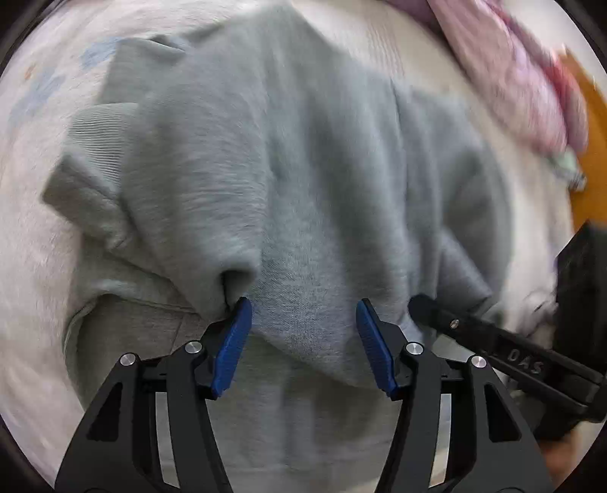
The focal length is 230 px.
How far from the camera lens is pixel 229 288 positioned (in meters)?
0.095

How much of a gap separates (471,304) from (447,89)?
25.6 centimetres

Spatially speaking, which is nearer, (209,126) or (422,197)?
(209,126)

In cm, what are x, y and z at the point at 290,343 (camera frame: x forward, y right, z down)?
(10.7, -0.6, 4.8)

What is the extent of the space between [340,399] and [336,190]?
0.126m

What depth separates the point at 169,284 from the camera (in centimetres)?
9.8

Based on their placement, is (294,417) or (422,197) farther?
(422,197)

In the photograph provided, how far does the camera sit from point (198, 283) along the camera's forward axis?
3.41 inches

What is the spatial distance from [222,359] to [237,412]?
0.063 m

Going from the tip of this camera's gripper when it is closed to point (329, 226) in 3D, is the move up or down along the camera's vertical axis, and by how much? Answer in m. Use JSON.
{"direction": "up", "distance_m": 0.044}

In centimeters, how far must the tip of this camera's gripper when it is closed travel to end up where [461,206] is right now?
14.9

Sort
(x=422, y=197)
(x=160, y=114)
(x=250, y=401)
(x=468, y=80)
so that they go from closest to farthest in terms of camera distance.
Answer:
1. (x=160, y=114)
2. (x=250, y=401)
3. (x=422, y=197)
4. (x=468, y=80)

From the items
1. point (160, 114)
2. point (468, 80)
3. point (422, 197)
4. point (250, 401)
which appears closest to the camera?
point (160, 114)

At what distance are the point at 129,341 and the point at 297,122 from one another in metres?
0.148

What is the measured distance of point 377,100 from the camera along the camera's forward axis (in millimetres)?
124

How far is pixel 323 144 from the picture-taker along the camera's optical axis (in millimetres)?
117

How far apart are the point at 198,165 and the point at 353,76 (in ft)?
0.356

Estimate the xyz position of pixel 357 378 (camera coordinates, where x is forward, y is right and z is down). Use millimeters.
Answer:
(113, 31, 76)

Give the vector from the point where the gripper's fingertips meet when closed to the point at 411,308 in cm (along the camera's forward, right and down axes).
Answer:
(0.1, 6.9, 0.6)

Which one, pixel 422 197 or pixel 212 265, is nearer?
pixel 212 265

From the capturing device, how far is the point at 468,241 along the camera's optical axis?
15.6 cm

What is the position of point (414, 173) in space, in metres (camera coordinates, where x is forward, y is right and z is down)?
(0.139, 0.075, -0.048)

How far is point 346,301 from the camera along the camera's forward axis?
4.58 inches

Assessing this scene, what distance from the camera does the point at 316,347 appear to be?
0.109 meters

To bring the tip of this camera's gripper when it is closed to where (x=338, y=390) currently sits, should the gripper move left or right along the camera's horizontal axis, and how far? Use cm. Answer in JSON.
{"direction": "right", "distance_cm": 2.2}

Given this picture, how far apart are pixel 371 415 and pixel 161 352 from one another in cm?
14.0

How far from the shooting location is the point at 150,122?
0.078 meters
